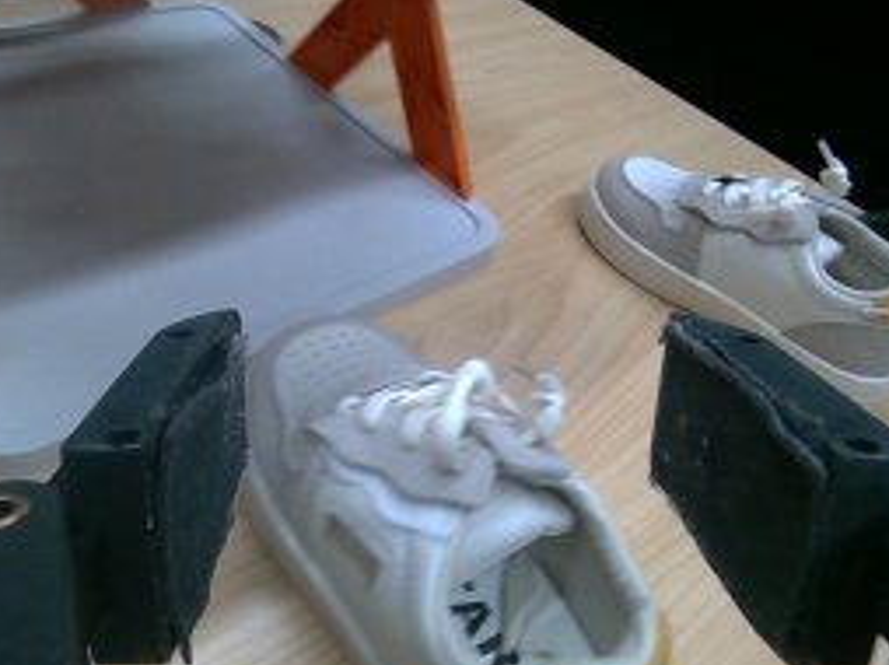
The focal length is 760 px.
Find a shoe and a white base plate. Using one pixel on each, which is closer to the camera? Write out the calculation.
Shoe: pixel (432, 523), depth ≈ 18.0 cm
White base plate: pixel (134, 183), depth ≈ 32.9 cm
Comparison: 18.0 < 32.9
Answer: shoe
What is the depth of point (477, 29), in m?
0.538
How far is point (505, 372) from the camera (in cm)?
30.6
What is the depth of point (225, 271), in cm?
30.3
